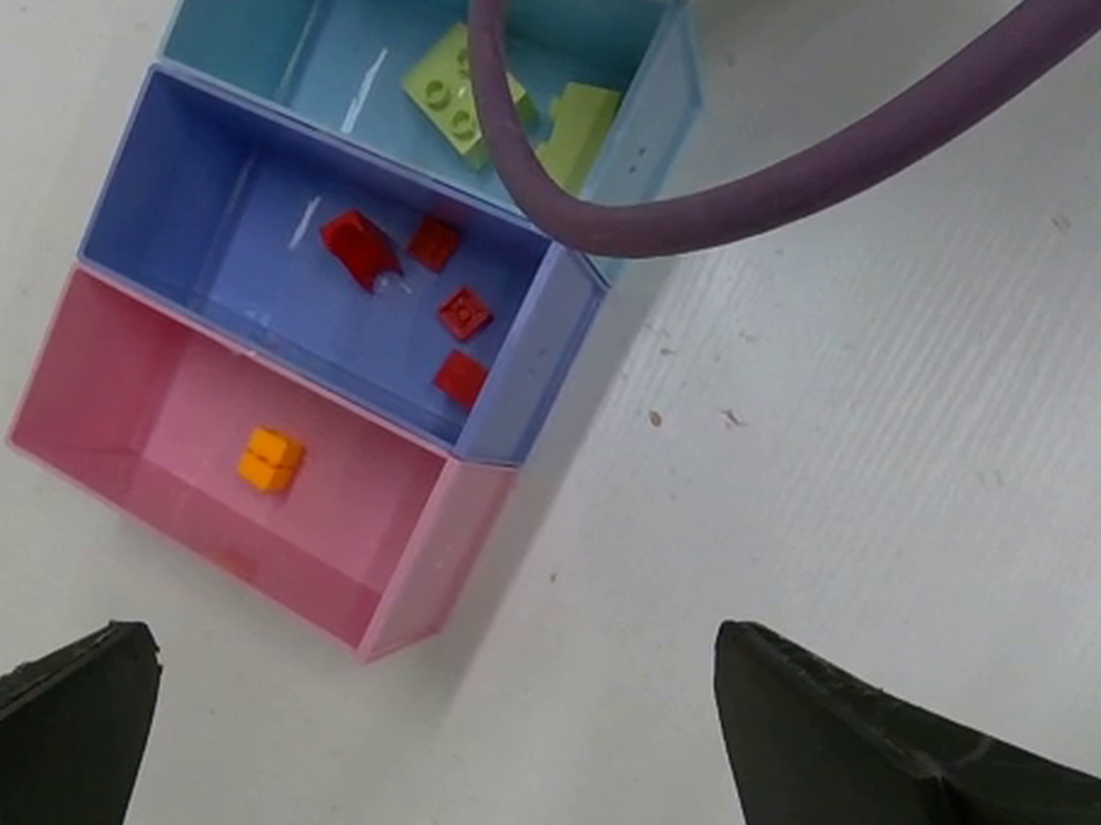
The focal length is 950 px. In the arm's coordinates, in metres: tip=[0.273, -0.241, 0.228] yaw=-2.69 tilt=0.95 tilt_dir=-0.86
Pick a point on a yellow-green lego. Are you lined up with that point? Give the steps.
Yellow-green lego: pixel (439, 85)
Spot straight below the gripper: (641, 594)
Offset right in the picture ≈ -0.067 m
Offset up in the picture ≈ 0.187 m
Picture right, in the arm's axes = (cos(yaw), sin(yaw)) = (cos(-2.69), sin(-2.69)) = (-0.900, -0.436)
Picture up, in the arm's axes = (-sin(yaw), cos(yaw)) = (0.436, -0.900)
Move = offset right · picture right + offset up · picture up = -0.067 · (-0.900, -0.436) + 0.187 · (0.436, -0.900) = (0.142, -0.139) m
New position = tip + move = (0.273, -0.241) + (0.142, -0.139) = (0.415, -0.380) m
Length of the move = √(0.142² + (-0.139)²) = 0.199 m
Lined up (within 0.02 m)? 0.199 ≥ 0.02, so no
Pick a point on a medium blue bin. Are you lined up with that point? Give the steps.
Medium blue bin: pixel (223, 189)
Spot straight below the gripper: (641, 594)
Offset right in the picture ≈ -0.164 m
Offset up in the picture ≈ 0.165 m
Picture right, in the arm's axes = (cos(yaw), sin(yaw)) = (cos(-2.69), sin(-2.69)) = (-0.900, -0.436)
Picture up, in the arm's axes = (-sin(yaw), cos(yaw)) = (0.436, -0.900)
Move = offset right · picture right + offset up · picture up = -0.164 · (-0.900, -0.436) + 0.165 · (0.436, -0.900) = (0.220, -0.077) m
New position = tip + move = (0.273, -0.241) + (0.220, -0.077) = (0.493, -0.318) m
Length of the move = √(0.220² + (-0.077)²) = 0.233 m
Lined up (within 0.02 m)? 0.233 ≥ 0.02, so no
